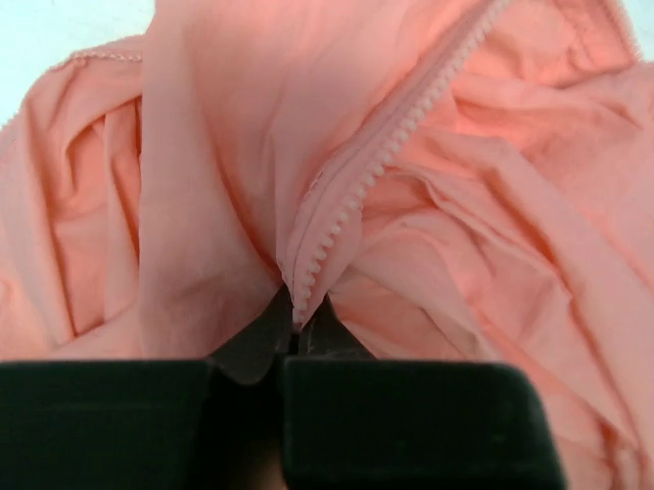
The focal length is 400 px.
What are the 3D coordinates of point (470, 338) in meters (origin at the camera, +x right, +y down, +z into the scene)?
(0.053, 0.031, 0.139)

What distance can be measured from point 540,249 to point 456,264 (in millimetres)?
30

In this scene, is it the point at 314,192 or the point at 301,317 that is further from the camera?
the point at 314,192

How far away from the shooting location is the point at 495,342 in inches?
5.64

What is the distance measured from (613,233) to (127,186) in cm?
17.6

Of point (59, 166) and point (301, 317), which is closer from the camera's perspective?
point (301, 317)

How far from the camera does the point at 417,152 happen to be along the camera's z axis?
0.14m

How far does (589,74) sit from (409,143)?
69 mm

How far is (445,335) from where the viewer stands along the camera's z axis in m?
0.14

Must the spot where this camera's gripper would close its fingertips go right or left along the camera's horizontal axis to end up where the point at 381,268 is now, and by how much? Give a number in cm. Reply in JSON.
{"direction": "right", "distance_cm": 2.6}

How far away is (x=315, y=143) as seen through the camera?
135mm

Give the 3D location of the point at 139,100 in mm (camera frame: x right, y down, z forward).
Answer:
(-66, -54, 146)

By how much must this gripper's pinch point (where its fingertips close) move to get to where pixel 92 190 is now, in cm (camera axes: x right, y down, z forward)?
(-8.1, -3.9, 0.2)

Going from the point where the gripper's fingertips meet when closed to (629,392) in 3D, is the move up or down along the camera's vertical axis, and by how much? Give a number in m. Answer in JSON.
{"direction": "down", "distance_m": 0.034}

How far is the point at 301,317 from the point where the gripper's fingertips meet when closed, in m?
0.04

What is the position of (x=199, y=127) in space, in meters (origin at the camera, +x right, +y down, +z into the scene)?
(-0.041, -0.041, 0.136)

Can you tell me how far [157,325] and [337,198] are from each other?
7.5cm

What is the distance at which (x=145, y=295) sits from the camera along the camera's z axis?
13.7cm

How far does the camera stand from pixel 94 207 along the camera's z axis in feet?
0.50

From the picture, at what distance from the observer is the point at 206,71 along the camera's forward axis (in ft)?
0.45

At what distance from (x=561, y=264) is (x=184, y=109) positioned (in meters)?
0.14

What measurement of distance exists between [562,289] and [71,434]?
15.3cm

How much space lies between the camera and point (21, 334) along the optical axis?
15.3 centimetres

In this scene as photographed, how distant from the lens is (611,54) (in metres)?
0.14

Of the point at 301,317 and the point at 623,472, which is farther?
the point at 623,472
